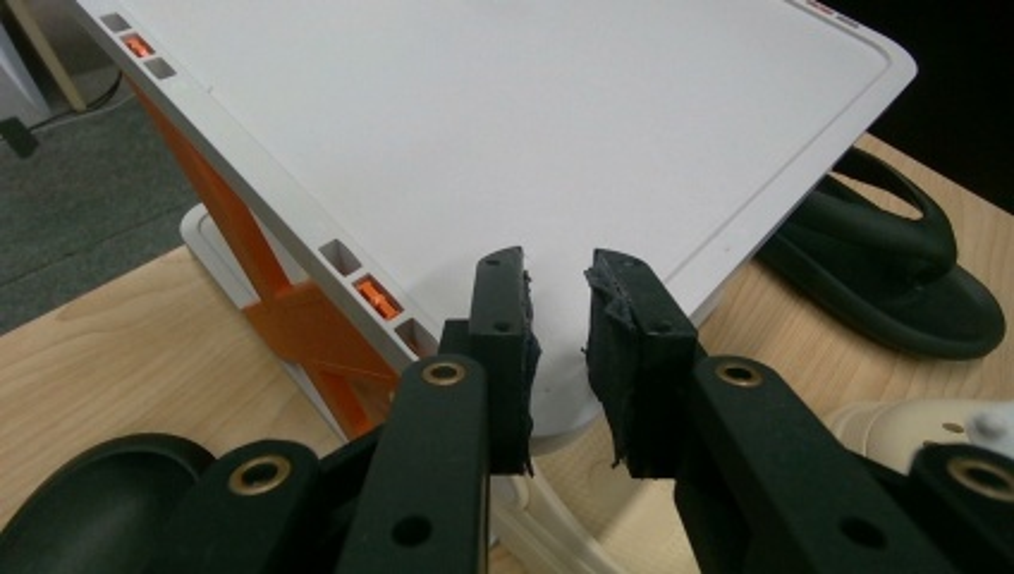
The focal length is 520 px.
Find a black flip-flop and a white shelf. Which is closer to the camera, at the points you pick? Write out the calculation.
Black flip-flop: pixel (883, 261), depth ≈ 35.7 cm
White shelf: pixel (503, 132), depth ≈ 15.9 cm
Comparison: 15.9 < 35.7
Closer to the camera: white shelf
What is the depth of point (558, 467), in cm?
26.7
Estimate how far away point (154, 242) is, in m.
1.049
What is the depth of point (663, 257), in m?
0.128
